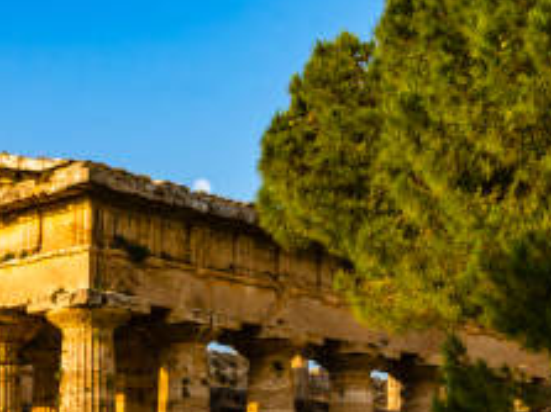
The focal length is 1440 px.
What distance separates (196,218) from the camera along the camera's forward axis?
96.9 ft

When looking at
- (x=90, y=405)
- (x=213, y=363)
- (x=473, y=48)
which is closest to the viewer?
(x=473, y=48)

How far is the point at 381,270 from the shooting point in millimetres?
18290

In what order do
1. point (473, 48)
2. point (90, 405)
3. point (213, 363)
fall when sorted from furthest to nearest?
point (213, 363), point (90, 405), point (473, 48)

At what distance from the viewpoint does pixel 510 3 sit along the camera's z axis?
15.0 metres

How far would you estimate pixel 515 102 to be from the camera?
15.2 meters

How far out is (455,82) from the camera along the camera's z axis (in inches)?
637

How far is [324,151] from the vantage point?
2005 cm

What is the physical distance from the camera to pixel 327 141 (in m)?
20.0

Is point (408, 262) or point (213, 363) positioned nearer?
point (408, 262)

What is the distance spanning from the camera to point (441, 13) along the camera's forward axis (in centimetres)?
1742

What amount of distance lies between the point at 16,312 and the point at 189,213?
4000 mm

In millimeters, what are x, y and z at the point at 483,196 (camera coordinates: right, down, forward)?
(2295, -106, 16124)

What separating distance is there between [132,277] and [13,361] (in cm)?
326

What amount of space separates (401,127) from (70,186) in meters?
11.9

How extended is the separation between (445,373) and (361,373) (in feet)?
55.1

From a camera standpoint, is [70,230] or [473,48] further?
[70,230]

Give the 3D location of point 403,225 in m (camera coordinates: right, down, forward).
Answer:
(1.62, 0.25, 18.29)

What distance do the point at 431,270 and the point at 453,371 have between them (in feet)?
6.53

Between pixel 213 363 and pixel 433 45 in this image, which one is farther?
pixel 213 363

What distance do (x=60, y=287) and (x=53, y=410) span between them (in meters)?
5.85

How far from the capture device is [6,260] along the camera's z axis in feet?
94.4

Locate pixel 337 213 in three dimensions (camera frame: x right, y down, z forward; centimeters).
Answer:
(83, 10, 1959)
